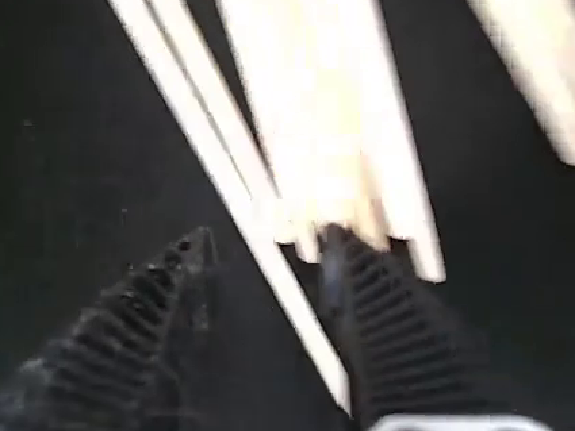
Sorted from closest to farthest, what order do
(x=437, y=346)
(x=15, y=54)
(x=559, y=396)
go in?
(x=437, y=346) < (x=15, y=54) < (x=559, y=396)

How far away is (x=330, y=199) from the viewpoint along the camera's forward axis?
164 mm

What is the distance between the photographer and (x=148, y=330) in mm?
102

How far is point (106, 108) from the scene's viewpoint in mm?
154

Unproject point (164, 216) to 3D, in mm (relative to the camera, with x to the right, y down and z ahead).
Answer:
(-33, 0, 163)

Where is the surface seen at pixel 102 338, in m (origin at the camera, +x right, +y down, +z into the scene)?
(-0.030, 0.020, 0.099)

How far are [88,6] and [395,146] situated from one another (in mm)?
86

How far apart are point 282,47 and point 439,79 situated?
0.139 feet

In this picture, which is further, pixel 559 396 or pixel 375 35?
pixel 559 396

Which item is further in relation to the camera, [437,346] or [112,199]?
[112,199]

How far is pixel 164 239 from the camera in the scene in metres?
0.165

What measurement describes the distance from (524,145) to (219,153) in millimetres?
82

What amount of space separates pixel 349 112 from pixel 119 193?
0.064 meters

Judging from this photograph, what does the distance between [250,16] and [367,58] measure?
0.105 feet

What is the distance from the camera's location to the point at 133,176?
160 millimetres

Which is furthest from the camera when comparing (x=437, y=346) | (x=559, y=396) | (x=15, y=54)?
(x=559, y=396)

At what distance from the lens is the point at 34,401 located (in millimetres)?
87

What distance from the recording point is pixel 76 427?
0.278ft

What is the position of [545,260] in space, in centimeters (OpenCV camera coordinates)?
(7.3, 1.2, 17.8)

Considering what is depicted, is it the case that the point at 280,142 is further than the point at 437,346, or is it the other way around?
the point at 280,142

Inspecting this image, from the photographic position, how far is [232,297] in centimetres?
17.1

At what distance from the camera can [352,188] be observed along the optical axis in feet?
0.541

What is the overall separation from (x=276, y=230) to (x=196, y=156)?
0.097 ft
